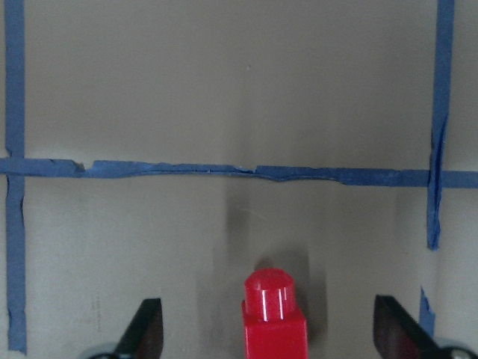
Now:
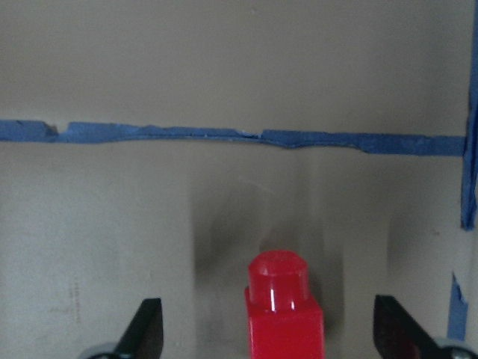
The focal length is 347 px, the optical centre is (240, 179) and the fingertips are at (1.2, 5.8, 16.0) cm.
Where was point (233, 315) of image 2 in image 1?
[232, 325]
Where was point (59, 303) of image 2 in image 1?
[83, 314]
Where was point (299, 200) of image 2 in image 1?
[287, 225]
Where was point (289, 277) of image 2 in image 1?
[279, 291]
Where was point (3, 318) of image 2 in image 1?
[34, 328]
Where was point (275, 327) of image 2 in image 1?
[266, 334]
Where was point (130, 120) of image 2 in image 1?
[145, 158]
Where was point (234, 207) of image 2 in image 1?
[232, 232]
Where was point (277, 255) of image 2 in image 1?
[269, 273]
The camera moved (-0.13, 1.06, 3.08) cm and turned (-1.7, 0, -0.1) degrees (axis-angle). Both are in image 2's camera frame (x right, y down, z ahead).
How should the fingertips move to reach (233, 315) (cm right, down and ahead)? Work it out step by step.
In image 1: (232, 325)
Lens distortion: small
Corrected for the turn = (232, 325) rotated by (1.7, 0, 0.1) degrees = (232, 313)
Parallax in y = 313 - 315 = -2 px, too small to triangulate
Depth by eye ~ 17.5 cm
Right of the camera = (x - centre x) * depth / focal length = (233 - 240) * 17.5 / 347 = -0.4 cm
Down from the camera = (y - centre y) * depth / focal length = (315 - 179) * 17.5 / 347 = 6.9 cm
From the fingertips = (right, down, depth) - fingertips = (-0.4, 6.9, 17.5) - (1.2, 5.8, 16.0) = (-1.6, 1.1, 1.5) cm
Between the fingers? maybe
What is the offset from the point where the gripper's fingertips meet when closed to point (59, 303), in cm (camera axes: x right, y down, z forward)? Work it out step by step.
In image 1: (83, 314)
Lens distortion: small
Corrected for the turn = (83, 314) rotated by (1.7, 0, 0.1) degrees = (84, 302)
Parallax in x = 84 - 59 = 25 px
Pixels from centre = 84 - 240 = -156 px
Depth = (focal length * move right - pixels from centre * move ahead) / parallax = (347 * (-0.13) - (-156) * 3.08) / 25 = (-45.11 - (-480.48)) / 25 = 435.37 / 25 = 17.4 cm
Right of the camera = (x - centre x) * depth / focal length = (59 - 240) * 17.4 / 347 = -9.1 cm
Down from the camera = (y - centre y) * depth / focal length = (303 - 179) * 17.4 / 347 = 6.2 cm
From the fingertips = (right, down, depth) - fingertips = (-9.1, 6.2, 17.4) - (1.2, 5.8, 16.0) = (-10.3, 0.4, 1.4) cm
Between the fingers? no
